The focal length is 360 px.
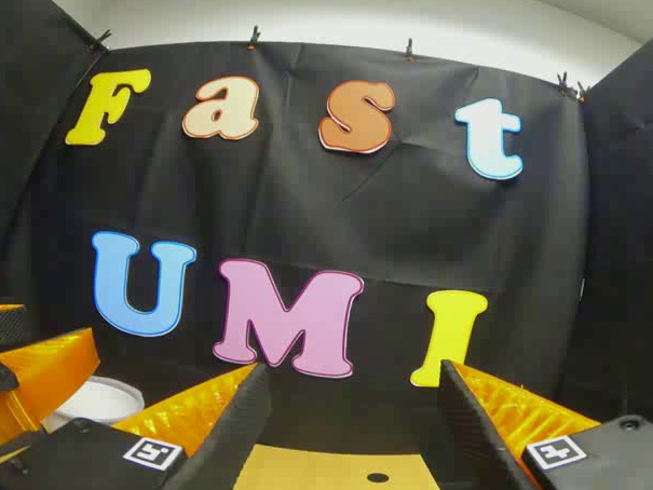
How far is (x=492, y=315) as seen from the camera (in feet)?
2.527

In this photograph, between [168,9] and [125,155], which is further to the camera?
[168,9]

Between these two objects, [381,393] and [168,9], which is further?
[168,9]

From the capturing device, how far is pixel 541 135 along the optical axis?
2.593ft

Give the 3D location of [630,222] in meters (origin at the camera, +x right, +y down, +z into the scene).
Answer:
(0.709, -0.040, 0.576)

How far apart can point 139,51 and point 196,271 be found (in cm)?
87.1

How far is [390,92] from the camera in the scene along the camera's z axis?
82.2cm

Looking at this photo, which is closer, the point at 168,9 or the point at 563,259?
the point at 563,259

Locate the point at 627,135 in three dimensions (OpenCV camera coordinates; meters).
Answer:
(0.755, -0.296, 0.579)

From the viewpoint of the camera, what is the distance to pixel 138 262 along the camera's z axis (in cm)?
80.3

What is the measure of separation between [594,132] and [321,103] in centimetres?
78.8

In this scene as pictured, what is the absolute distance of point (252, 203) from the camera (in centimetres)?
80.1

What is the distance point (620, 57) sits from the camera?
1.200m

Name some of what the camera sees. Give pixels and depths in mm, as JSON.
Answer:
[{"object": "white bin", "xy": [100, 404], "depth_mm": 479}]

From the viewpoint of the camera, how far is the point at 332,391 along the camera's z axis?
768mm

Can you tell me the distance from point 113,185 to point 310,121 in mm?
583

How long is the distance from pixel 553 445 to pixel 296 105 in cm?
91.9

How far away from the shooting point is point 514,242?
0.778 metres
